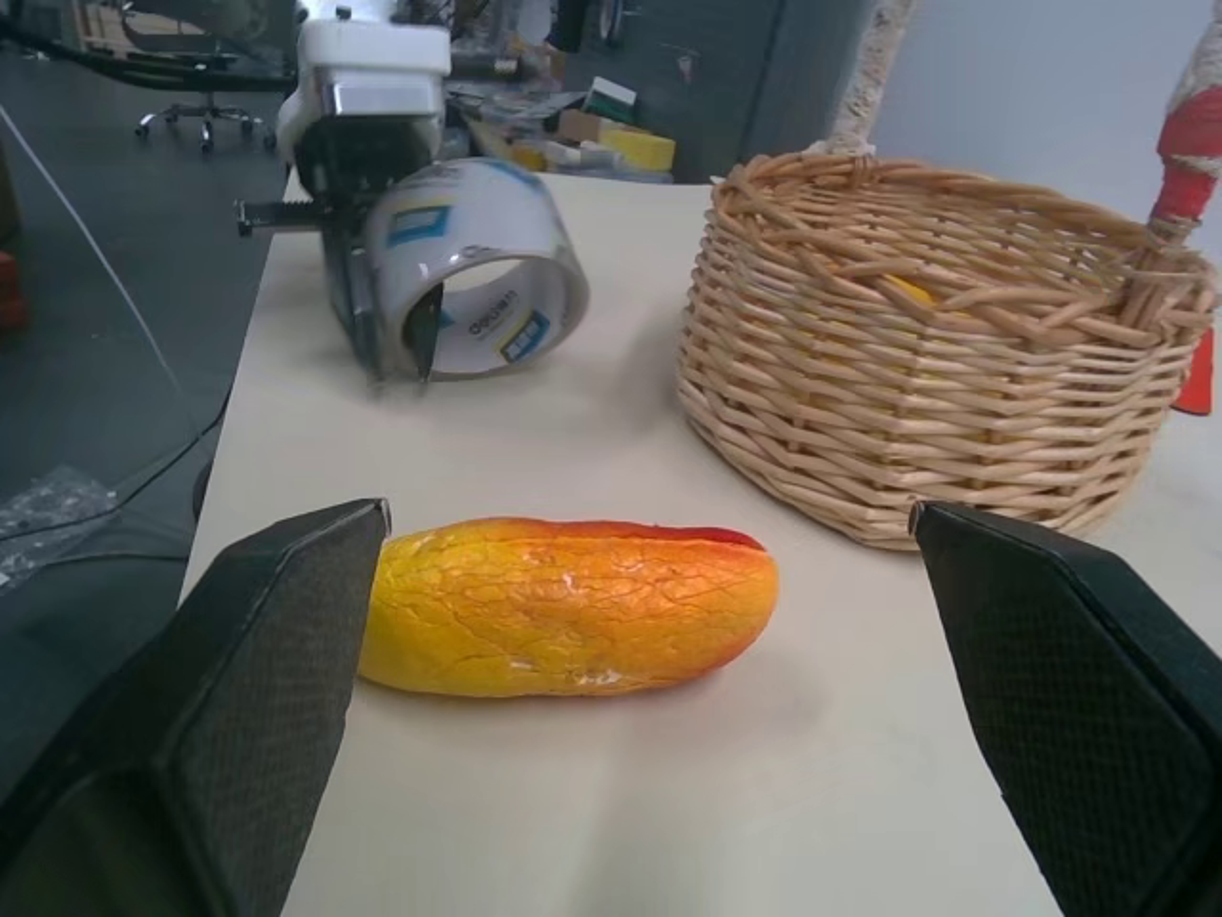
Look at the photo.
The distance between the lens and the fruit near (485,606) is 17.9 centimetres.
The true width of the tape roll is 8.0 centimetres.
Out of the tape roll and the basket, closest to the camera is the basket.
